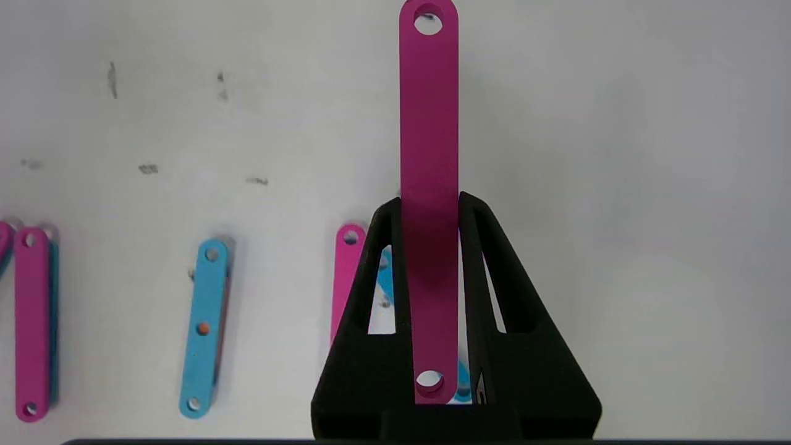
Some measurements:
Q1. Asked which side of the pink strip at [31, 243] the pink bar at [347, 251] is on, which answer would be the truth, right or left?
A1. right

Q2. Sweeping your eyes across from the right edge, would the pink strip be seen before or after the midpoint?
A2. after

